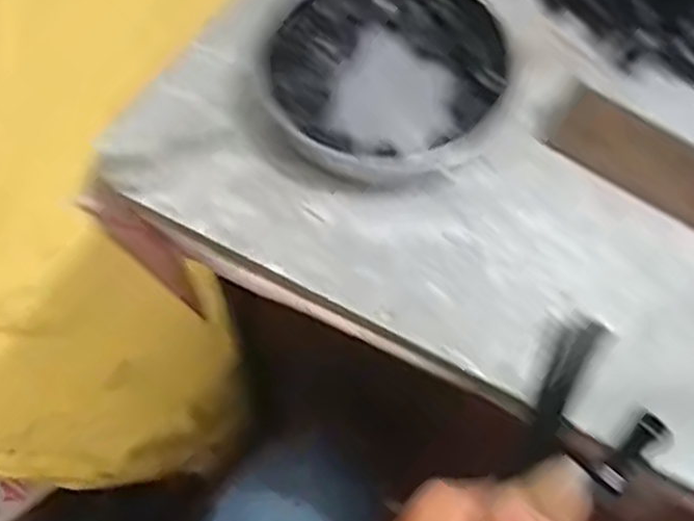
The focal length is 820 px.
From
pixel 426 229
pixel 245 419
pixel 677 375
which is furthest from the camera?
pixel 245 419

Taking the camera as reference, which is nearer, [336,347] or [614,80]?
[614,80]

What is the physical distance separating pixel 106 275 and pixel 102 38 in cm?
24.4

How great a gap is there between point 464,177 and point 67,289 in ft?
1.913

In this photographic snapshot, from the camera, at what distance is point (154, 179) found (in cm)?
45.3

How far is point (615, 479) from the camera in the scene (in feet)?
0.840

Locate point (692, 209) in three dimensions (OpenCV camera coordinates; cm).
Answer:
(18.1, -2.6, 42.6)

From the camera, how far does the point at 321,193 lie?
0.449 metres

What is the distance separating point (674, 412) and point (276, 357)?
636 mm

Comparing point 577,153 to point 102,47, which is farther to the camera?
point 102,47

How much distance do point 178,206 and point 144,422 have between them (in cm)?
50.5

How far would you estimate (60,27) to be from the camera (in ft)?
2.978

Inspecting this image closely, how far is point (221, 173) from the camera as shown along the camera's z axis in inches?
17.92

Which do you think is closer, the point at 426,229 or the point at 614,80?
the point at 426,229

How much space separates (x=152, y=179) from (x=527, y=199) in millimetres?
201

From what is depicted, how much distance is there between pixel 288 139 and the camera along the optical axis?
18.02 inches

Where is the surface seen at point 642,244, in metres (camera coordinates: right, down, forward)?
(0.154, -0.008, 0.422)

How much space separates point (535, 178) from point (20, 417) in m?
0.654

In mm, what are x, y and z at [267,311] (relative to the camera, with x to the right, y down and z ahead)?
(-91, 61, 963)

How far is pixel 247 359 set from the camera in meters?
0.977

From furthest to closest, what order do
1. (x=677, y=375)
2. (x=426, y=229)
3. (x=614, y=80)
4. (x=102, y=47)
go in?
(x=102, y=47)
(x=614, y=80)
(x=426, y=229)
(x=677, y=375)

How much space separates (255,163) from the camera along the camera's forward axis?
45.6cm

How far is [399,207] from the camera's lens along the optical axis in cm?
44.3
